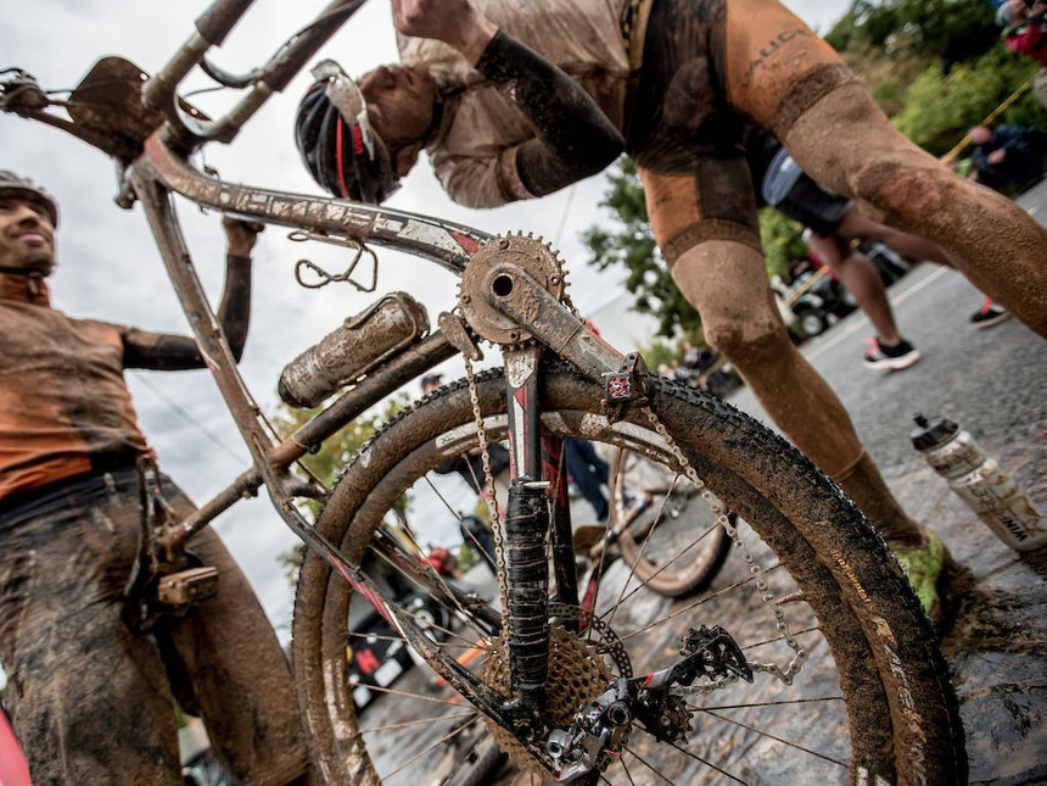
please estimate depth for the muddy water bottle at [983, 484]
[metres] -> 0.820 m
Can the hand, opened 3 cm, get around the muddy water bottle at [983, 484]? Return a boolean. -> False
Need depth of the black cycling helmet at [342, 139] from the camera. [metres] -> 0.879 m
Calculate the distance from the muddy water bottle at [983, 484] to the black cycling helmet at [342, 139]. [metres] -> 0.971 m
